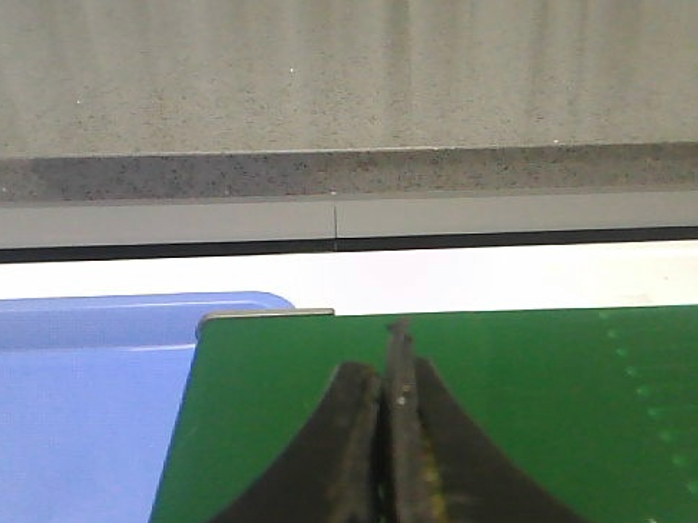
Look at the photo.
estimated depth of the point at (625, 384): 356 mm.
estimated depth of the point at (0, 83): 681 mm.
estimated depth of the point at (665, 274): 551 mm.
